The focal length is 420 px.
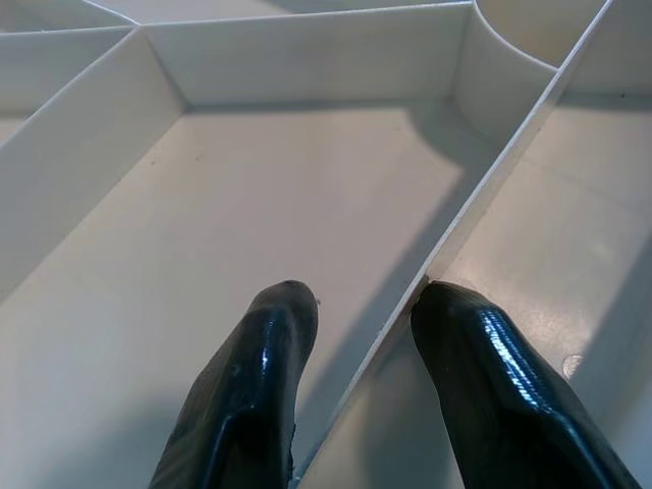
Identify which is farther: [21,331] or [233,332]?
[21,331]

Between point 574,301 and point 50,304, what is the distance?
161 mm

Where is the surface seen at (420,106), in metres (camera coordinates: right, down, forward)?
(0.034, -0.051, 0.154)

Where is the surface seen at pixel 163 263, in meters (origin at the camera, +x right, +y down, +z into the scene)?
(-0.056, 0.007, 0.140)

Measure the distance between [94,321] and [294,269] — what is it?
67mm

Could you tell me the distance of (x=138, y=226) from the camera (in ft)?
0.50

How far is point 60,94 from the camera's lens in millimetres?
154

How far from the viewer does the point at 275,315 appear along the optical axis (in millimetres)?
75

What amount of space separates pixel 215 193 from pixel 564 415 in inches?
5.01

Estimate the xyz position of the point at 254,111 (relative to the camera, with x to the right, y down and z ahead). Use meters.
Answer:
(-0.031, -0.054, 0.169)

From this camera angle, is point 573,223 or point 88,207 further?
point 88,207

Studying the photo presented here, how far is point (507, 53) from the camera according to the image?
0.13 metres

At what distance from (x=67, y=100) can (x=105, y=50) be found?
0.105ft

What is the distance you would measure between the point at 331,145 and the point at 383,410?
0.307 feet

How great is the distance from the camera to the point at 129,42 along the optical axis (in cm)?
16.8

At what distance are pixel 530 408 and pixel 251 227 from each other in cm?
10.1

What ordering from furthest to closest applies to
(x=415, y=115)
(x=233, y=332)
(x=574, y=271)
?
1. (x=415, y=115)
2. (x=574, y=271)
3. (x=233, y=332)

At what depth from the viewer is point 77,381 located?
0.390 feet

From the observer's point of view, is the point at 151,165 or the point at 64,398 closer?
the point at 64,398

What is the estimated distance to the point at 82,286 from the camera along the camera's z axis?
0.463ft

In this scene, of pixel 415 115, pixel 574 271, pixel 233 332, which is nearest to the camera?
pixel 233 332

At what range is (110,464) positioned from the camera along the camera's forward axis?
0.10 m

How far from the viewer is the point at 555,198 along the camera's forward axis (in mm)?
122
